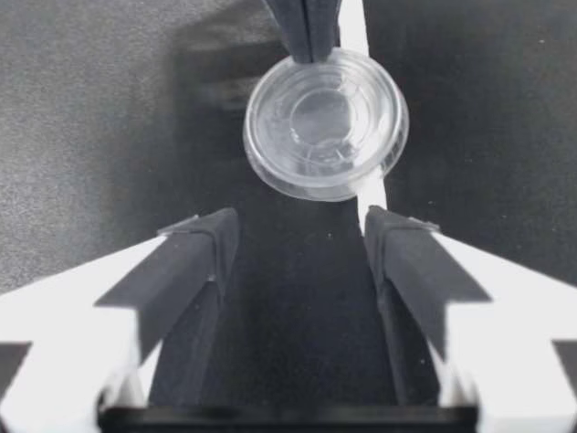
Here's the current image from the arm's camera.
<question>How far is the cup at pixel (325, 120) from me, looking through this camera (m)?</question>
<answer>about 0.177 m</answer>
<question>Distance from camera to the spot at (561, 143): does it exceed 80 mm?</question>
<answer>yes</answer>
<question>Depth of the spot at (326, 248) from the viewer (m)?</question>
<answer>about 0.187 m</answer>
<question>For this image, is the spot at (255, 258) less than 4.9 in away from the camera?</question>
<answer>no</answer>
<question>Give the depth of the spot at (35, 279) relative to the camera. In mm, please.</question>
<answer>about 199 mm</answer>
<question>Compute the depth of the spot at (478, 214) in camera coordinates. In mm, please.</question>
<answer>about 184 mm</answer>
